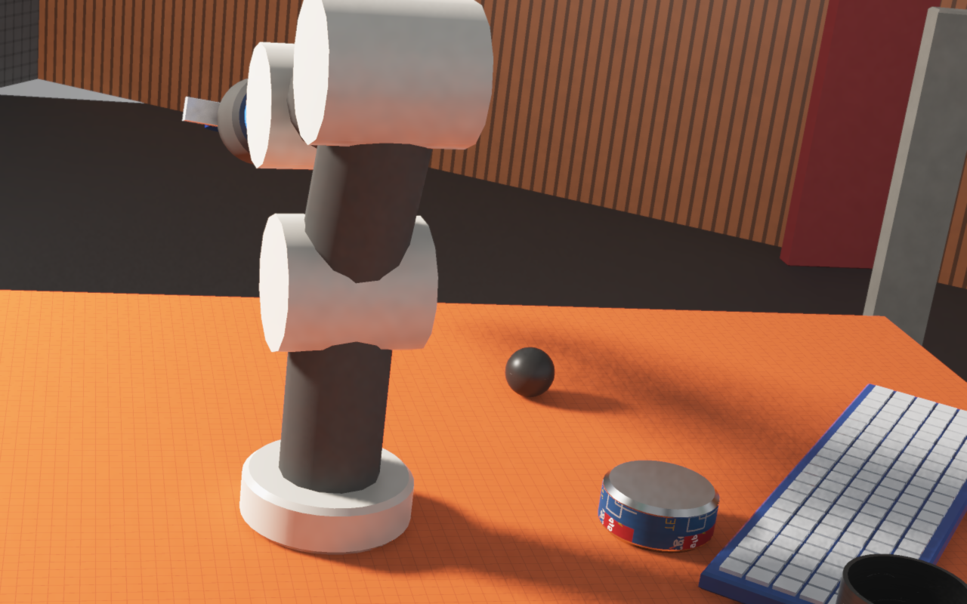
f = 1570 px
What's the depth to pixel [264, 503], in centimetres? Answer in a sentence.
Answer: The camera is separated from pixel [264, 503] by 105.3 cm.
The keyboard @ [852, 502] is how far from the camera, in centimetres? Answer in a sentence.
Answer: By my estimate, the keyboard @ [852, 502] is 118.6 cm from the camera.
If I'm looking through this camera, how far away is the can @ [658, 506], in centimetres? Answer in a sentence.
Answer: From the viewpoint of this photo, the can @ [658, 506] is 110.2 cm away.
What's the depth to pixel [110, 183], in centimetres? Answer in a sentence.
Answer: Looking through the camera, pixel [110, 183] is about 443.9 cm away.
